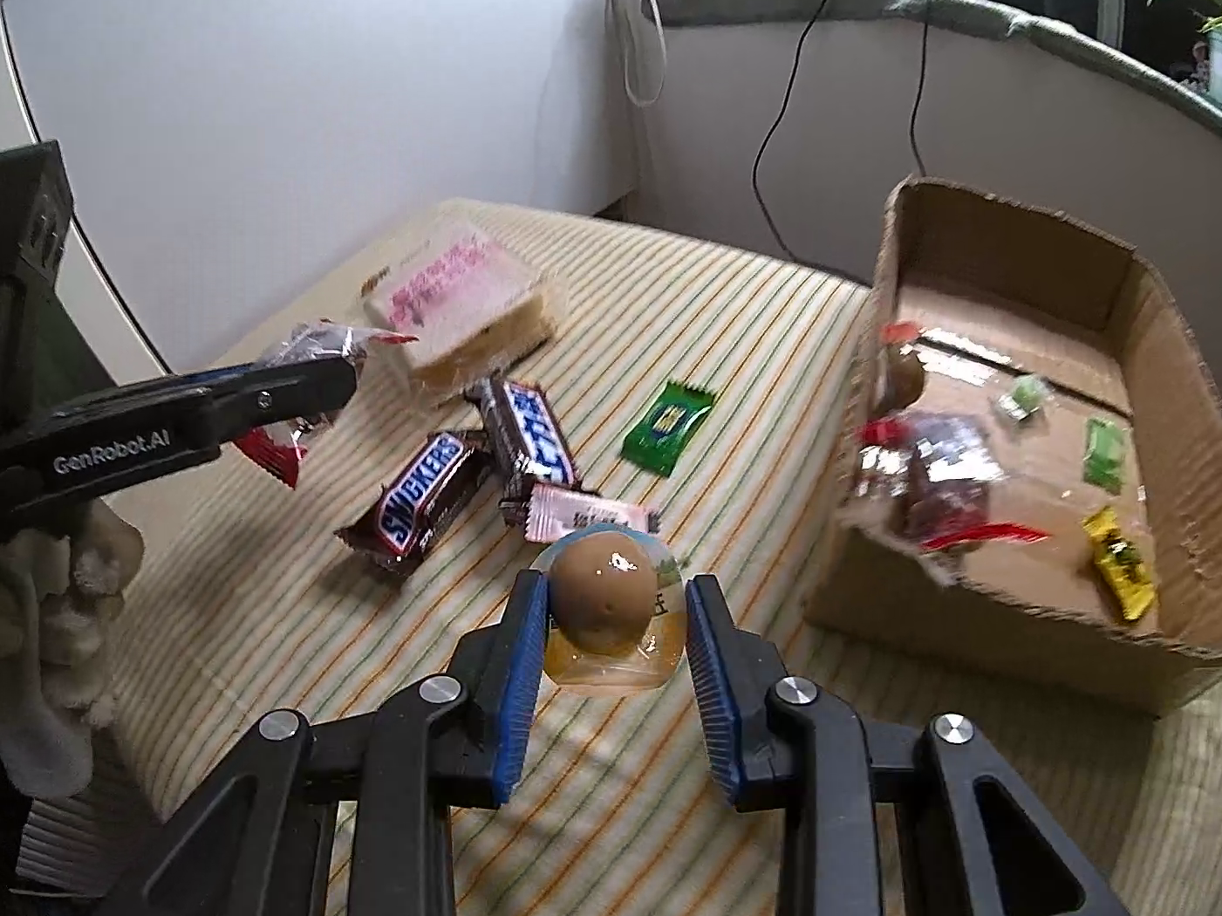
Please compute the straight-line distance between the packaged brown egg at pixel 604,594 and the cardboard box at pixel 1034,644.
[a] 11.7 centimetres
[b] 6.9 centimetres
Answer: a
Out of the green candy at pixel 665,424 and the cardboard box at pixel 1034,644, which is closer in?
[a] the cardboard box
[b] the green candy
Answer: a
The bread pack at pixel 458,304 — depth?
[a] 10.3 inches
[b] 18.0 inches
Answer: a
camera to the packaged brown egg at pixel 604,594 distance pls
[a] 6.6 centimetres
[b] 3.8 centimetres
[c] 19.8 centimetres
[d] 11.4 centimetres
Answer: d
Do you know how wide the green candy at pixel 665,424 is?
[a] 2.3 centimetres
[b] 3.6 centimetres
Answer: a
